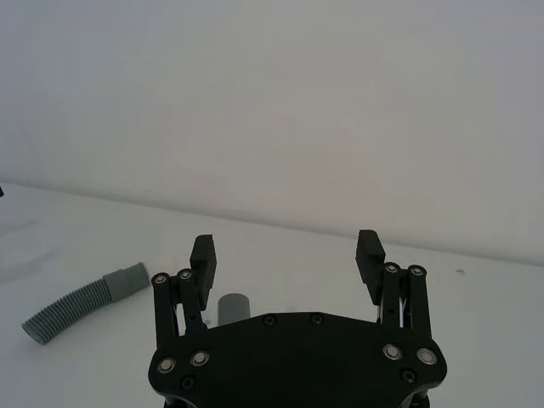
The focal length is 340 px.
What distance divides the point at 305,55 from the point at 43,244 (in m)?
0.370

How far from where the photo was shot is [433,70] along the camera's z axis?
1.088ft

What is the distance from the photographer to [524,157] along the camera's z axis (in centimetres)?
35.4

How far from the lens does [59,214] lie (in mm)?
442

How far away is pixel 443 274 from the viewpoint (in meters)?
0.367

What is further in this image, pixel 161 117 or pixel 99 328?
pixel 161 117

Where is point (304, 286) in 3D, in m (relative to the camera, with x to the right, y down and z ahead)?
(0.036, 0.086, 0.350)

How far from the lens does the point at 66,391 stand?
0.806 feet

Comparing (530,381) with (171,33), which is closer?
(530,381)

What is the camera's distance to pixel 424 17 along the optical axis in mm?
310

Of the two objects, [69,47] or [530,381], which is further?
[69,47]

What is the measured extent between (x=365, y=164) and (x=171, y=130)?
0.249 metres

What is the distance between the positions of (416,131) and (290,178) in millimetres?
158

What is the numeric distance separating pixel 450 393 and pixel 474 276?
156mm

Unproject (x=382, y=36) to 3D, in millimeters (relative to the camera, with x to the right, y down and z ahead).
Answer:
(111, -165, 327)

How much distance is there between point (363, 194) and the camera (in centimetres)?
42.0

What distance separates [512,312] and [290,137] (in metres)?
0.294

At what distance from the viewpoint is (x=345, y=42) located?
1.110ft

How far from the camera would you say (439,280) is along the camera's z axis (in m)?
0.360

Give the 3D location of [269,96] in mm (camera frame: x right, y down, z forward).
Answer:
(-2, -124, 385)

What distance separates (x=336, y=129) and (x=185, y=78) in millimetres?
187
